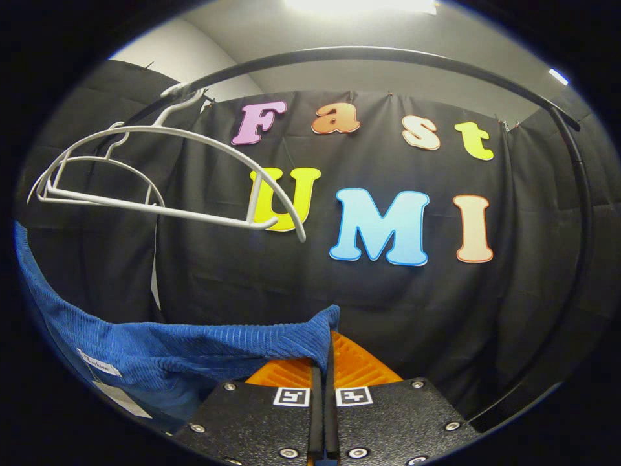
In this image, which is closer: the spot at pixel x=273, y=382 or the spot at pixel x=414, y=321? spot at pixel x=273, y=382
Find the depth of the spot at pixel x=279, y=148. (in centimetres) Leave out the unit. 90.4
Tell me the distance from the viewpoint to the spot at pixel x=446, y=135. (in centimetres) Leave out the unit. 71.9
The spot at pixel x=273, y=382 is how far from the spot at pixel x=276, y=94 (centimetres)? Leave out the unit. 130.5
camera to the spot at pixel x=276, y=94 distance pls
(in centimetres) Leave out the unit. 92.1
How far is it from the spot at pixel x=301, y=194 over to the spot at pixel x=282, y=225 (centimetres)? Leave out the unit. 16.7
